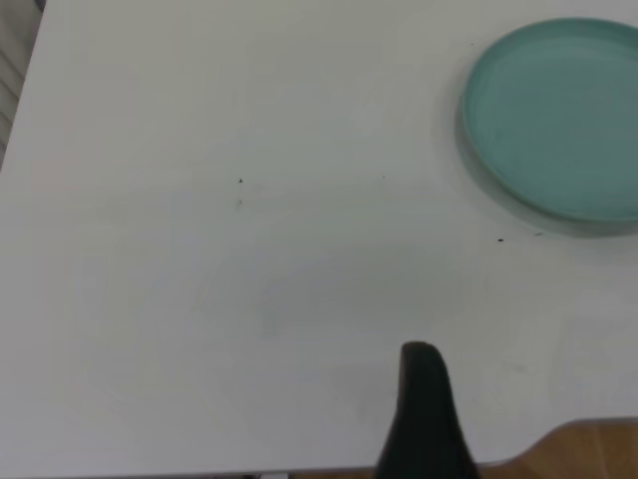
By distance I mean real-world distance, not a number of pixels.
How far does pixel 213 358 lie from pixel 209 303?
43 mm

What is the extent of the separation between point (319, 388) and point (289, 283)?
8.2cm

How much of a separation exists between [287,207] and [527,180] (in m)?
0.191

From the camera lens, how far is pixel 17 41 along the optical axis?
70.0 centimetres

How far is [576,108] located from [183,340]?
367mm

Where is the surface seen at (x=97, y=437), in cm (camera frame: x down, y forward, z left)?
(12.9, 41.6, 15.4)

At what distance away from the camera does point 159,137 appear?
529 millimetres

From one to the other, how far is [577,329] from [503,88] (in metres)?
0.216

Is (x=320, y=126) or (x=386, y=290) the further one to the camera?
(x=320, y=126)

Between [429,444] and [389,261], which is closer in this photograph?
[429,444]

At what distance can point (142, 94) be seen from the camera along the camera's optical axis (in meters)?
0.551

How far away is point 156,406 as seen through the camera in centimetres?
42.3

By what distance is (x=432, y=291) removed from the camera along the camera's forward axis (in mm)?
448

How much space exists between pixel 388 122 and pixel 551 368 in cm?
23.7

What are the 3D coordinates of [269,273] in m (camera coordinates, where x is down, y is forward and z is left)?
(0.021, 0.463, 0.043)

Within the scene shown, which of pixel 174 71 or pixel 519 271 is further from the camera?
pixel 174 71

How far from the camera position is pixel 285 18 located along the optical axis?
22.93 inches

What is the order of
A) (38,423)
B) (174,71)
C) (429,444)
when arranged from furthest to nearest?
(174,71) → (38,423) → (429,444)

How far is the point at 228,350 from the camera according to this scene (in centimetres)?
43.8

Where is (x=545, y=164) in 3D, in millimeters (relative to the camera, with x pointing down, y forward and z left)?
(-66, 489, -175)

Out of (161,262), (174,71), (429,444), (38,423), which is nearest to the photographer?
(429,444)

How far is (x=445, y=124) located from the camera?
514 mm

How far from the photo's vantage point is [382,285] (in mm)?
453
